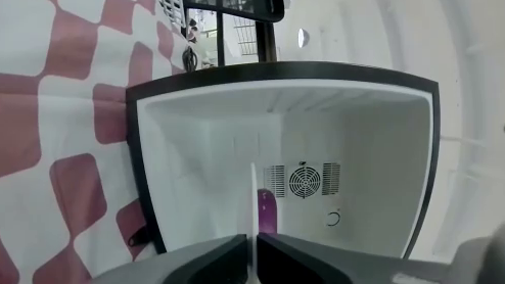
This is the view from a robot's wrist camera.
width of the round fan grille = 8.5 centimetres
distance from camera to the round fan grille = 39.1 centimetres
